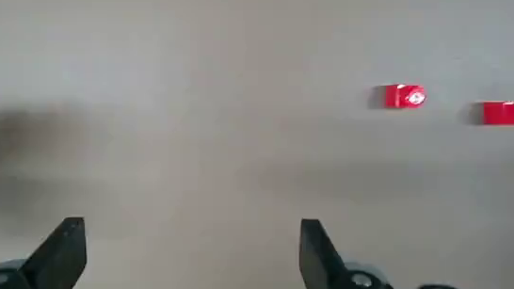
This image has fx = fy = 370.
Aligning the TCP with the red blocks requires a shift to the right.
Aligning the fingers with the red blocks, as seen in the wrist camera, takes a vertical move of 2.0 cm up.
